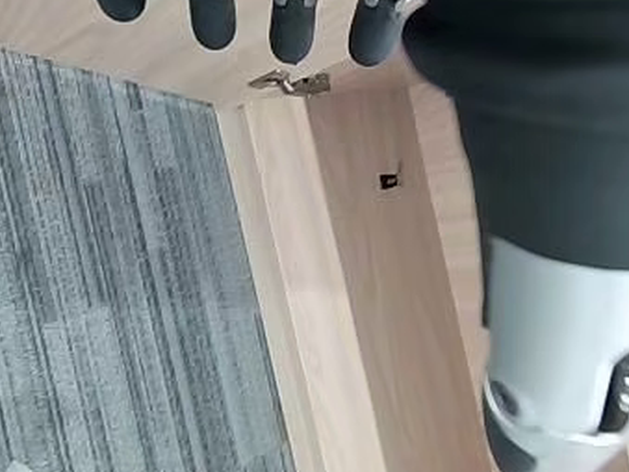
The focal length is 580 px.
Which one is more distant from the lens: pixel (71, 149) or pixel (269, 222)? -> pixel (269, 222)
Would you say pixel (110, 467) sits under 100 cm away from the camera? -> yes
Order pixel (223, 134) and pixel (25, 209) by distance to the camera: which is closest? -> pixel (25, 209)
